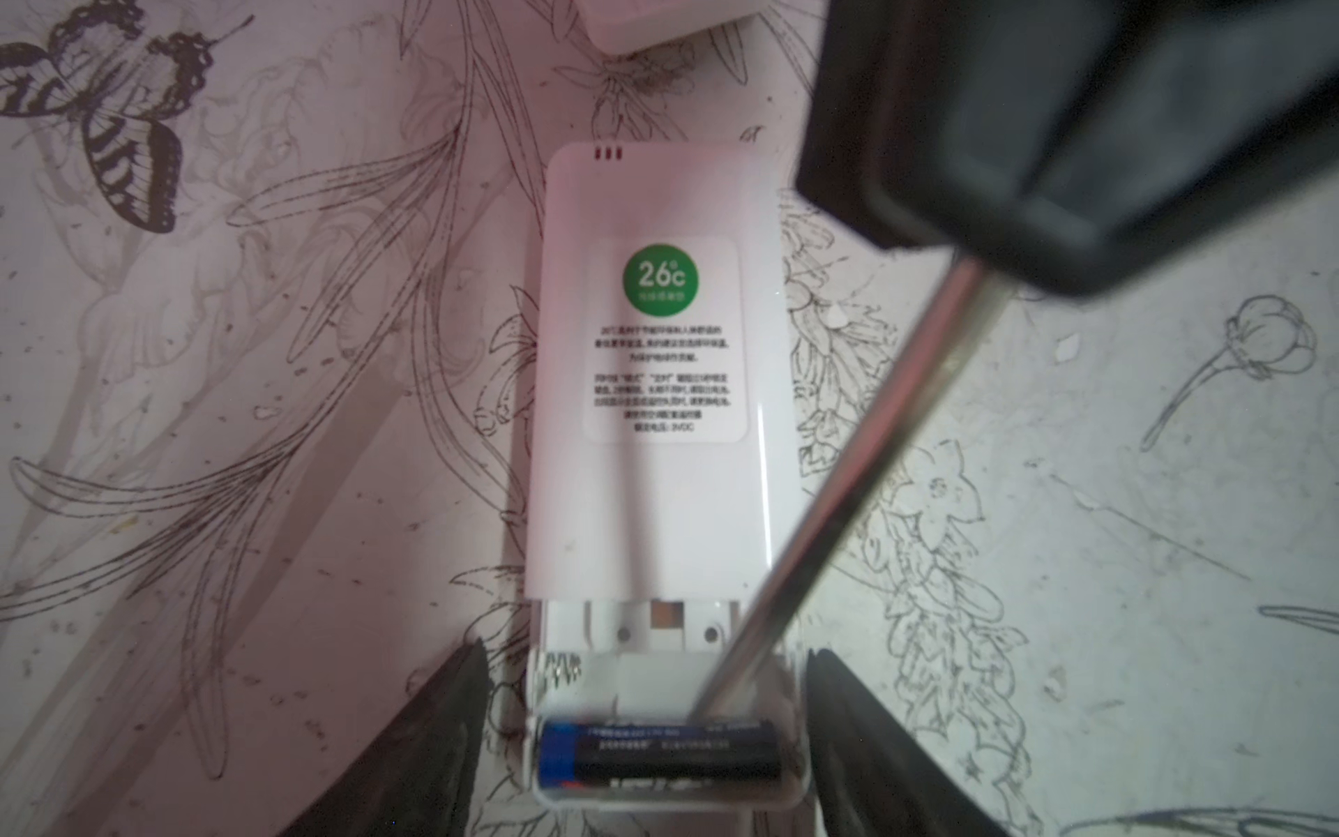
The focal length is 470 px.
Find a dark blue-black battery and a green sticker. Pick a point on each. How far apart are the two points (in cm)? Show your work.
Dark blue-black battery: pixel (588, 754), depth ≈ 8.4 cm
Green sticker: pixel (657, 274), depth ≈ 9.8 cm
Difference in the image plane ≈ 8.5 cm
Depth difference = 9.8 - 8.4 = 1.4 cm
Distance = √(difference in the image plane² + depth difference²) = √(8.5² + 1.4²) = 8.6 cm
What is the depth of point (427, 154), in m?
0.126
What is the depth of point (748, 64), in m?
0.132
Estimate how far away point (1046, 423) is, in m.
0.109
